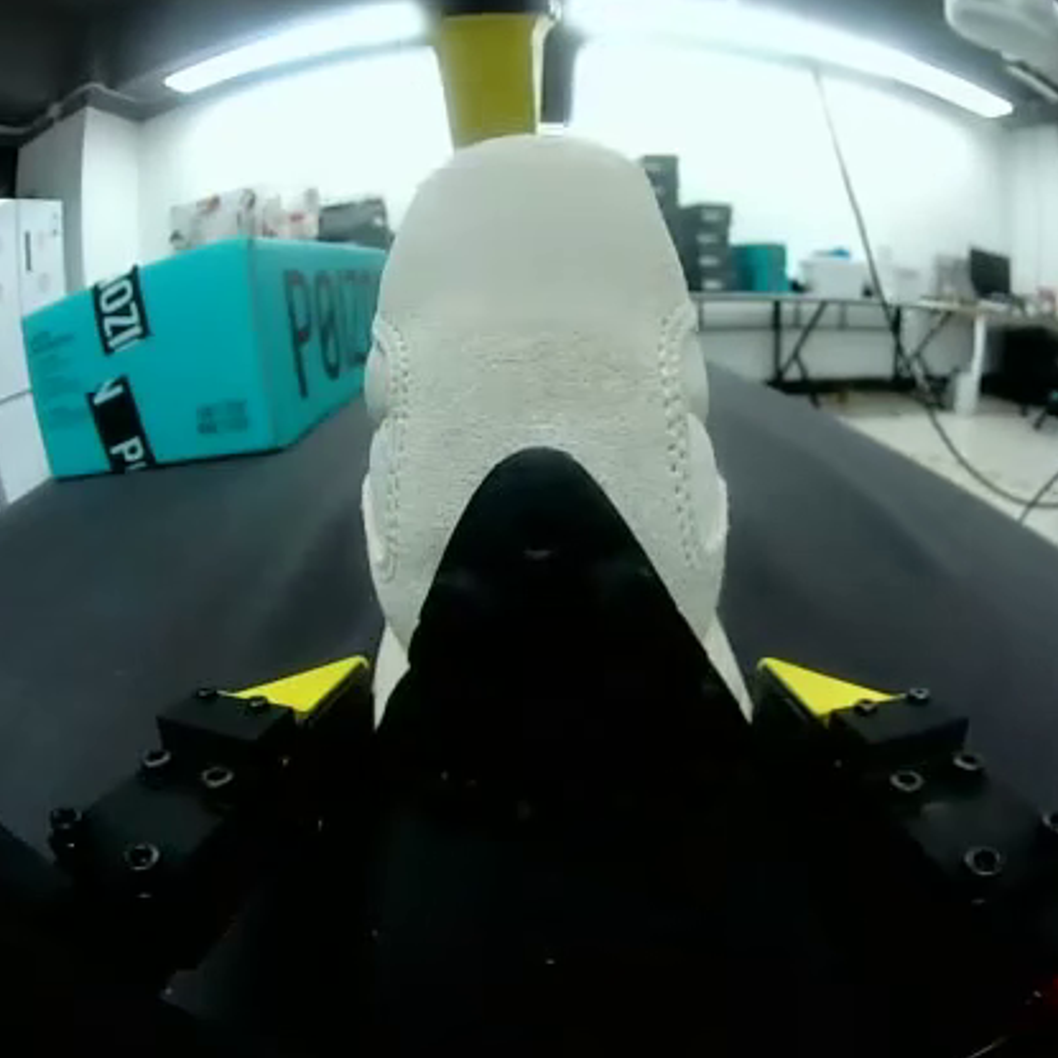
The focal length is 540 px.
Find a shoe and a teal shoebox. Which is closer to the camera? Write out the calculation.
Shoe: at (531, 307), depth ~ 9.7 cm
Teal shoebox: at (220, 350), depth ~ 32.1 cm
Depths: 9.7 < 32.1
Closer: shoe
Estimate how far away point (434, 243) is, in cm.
9.8
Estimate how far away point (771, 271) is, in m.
2.67
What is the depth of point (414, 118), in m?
2.60
